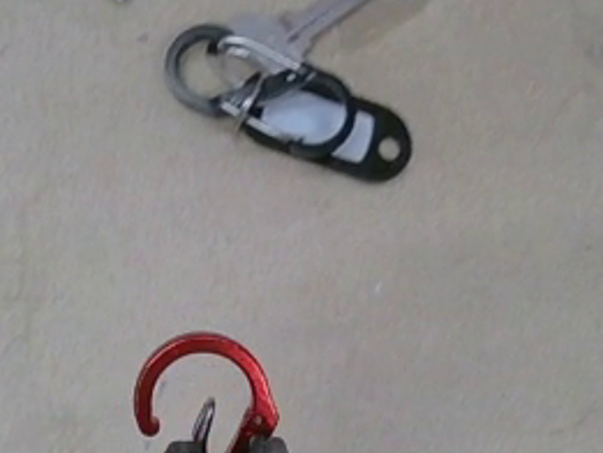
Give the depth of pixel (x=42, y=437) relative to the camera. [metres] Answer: 0.217
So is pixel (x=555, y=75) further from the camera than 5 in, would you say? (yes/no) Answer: Yes.
